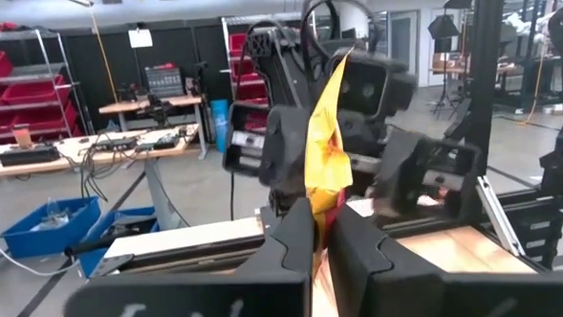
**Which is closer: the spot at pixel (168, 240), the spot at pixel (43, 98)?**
the spot at pixel (168, 240)

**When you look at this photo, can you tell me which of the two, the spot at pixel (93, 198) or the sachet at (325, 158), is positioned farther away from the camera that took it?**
the spot at pixel (93, 198)

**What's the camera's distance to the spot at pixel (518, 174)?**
about 2.71 metres

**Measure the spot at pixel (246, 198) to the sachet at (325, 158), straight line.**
about 2.75 metres

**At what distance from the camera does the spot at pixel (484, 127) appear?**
about 0.56 metres

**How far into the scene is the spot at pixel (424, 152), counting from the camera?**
about 0.20 metres

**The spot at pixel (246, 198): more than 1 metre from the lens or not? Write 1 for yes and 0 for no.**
1

